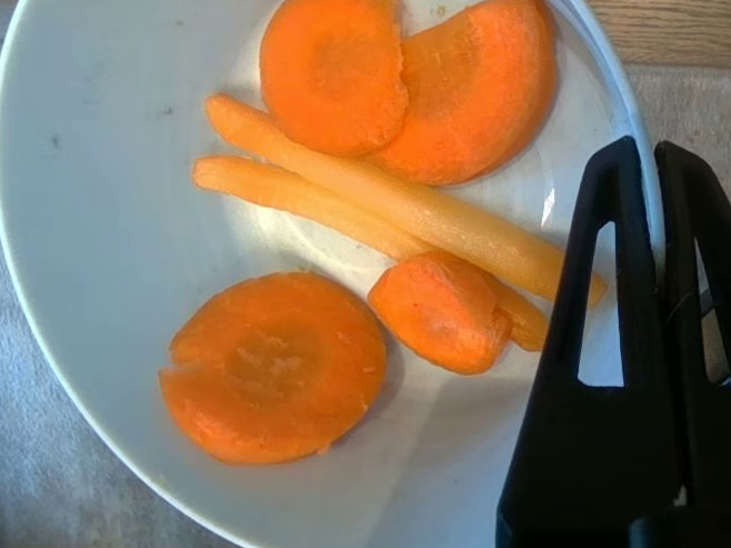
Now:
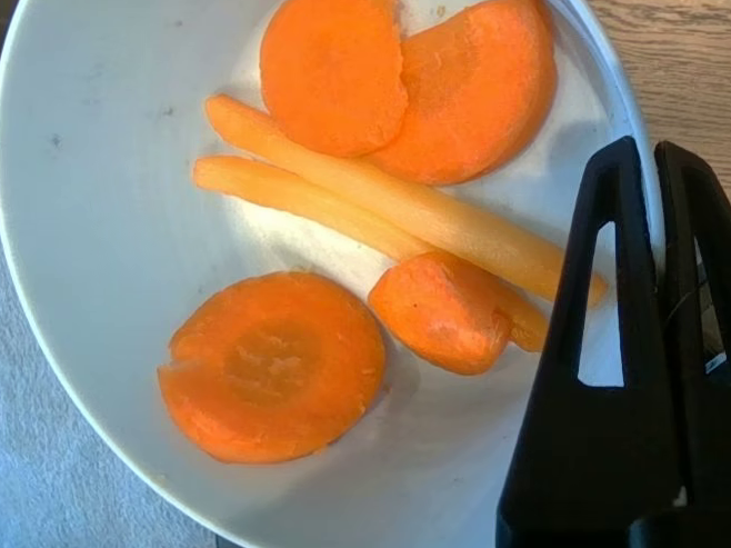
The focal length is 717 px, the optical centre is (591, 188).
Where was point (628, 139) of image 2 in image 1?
on the gripper
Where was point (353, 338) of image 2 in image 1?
moved
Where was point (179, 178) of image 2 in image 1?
moved
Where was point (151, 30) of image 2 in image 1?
moved
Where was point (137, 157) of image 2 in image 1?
moved
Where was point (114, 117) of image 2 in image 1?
moved
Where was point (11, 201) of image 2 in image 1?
moved
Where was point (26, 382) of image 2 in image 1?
out of view
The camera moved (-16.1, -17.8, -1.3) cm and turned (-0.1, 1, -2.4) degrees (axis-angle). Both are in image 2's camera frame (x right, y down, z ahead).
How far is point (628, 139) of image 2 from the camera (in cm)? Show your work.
Same point in image 1: it moves with the camera, so can't triangulate
Depth by eye: about 11.4 cm
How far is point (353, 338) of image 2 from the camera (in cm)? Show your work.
Same point in image 1: it moved, so can't triangulate
Depth by eye: about 15.2 cm
